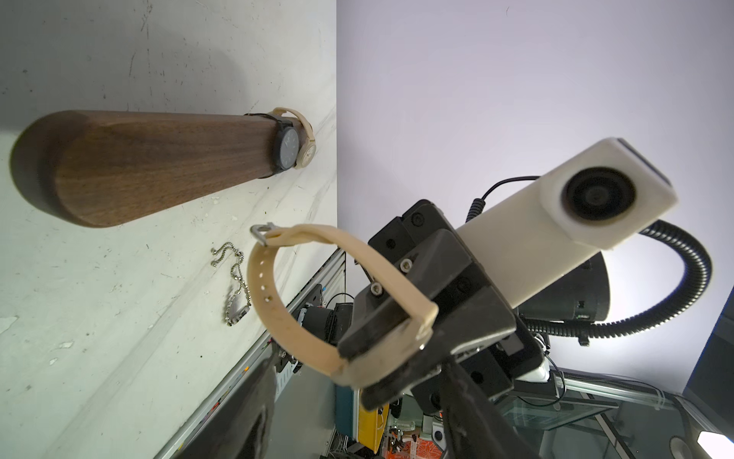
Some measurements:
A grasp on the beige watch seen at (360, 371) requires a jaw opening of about 67 millimetres.
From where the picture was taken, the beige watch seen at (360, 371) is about 77 millimetres away.
